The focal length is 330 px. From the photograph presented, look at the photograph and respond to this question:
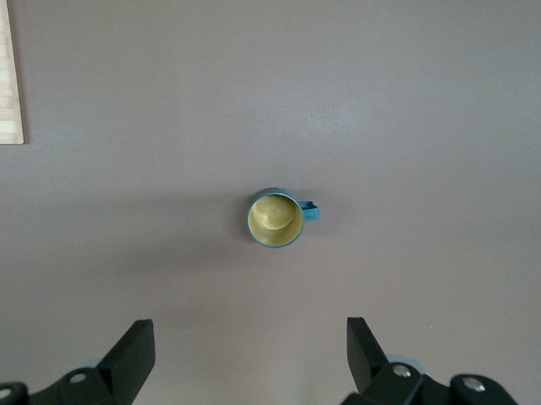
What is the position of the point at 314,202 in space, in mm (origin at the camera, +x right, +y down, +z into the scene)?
(70, -3, 558)

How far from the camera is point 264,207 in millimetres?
542

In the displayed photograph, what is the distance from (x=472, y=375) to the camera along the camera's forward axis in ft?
0.326

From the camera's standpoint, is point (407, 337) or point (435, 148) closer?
point (435, 148)

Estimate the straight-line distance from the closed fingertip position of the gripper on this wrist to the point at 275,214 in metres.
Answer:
0.382

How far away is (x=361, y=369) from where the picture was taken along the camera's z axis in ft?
0.411

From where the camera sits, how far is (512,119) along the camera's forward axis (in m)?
0.544

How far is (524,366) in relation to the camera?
61.0 cm

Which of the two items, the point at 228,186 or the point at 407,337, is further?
the point at 407,337

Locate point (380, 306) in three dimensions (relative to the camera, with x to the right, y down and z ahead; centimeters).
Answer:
(19.5, 18.6, 58.7)

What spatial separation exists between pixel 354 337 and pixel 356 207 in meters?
0.437

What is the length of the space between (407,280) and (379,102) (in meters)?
0.315

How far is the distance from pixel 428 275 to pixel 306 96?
0.379 m

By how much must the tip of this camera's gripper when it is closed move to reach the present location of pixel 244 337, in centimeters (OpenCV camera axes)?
(-4.0, 18.3, 42.6)

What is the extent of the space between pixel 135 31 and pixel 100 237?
0.343 metres

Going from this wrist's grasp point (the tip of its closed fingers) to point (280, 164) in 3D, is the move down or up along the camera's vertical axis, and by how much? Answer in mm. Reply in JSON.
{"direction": "up", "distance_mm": 125}

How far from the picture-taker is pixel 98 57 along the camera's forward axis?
0.517 metres

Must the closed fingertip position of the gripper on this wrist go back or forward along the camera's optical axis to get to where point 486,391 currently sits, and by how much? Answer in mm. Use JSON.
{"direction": "back", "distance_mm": 72}

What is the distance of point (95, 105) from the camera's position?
527mm

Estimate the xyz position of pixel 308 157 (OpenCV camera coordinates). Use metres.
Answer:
(0.061, -0.078, 0.546)

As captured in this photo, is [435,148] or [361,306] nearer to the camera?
[435,148]

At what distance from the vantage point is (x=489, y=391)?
91 mm

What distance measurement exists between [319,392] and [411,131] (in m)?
0.502

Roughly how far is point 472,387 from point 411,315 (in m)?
0.555

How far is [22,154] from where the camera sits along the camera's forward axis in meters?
0.535
